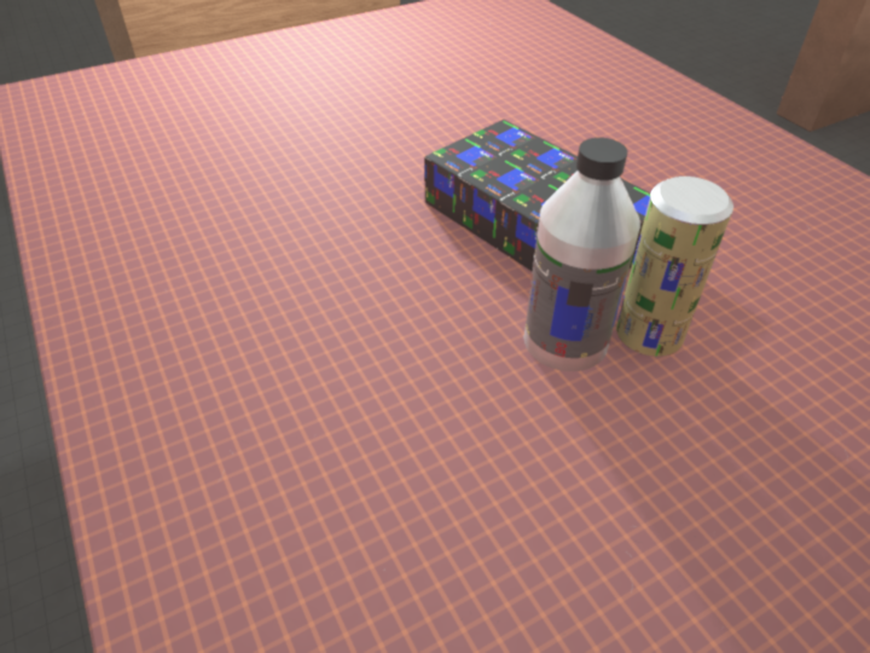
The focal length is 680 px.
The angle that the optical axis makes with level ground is 45°.
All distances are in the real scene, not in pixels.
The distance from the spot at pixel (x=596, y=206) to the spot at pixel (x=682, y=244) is 6.9cm.
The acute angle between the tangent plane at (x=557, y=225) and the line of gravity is 31°.
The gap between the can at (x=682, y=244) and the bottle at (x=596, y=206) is 0.8cm.
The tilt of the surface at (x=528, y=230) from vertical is 0°.
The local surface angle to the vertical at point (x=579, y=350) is 0°.
